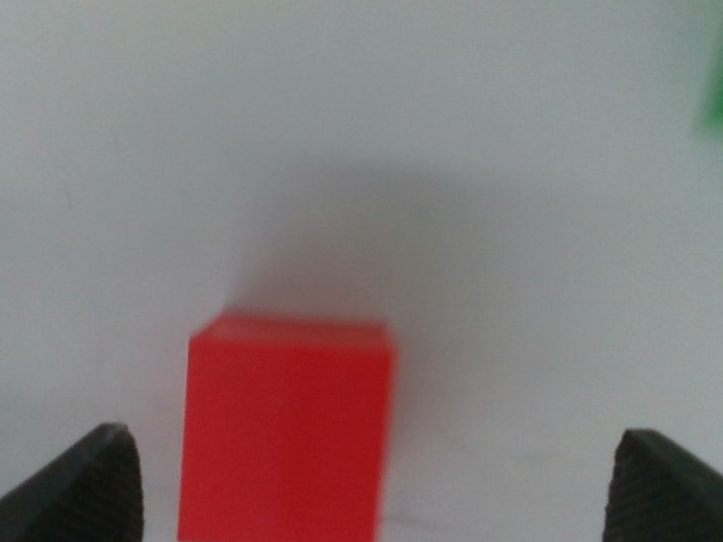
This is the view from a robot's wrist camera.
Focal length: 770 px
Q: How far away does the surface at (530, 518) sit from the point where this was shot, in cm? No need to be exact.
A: 24 centimetres
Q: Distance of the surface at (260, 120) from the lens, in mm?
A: 229 millimetres
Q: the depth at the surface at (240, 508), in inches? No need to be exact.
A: 7 inches
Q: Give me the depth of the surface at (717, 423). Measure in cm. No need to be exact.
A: 24 centimetres
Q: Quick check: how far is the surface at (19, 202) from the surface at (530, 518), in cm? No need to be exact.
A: 18 centimetres
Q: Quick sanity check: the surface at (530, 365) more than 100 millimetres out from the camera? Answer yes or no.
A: yes
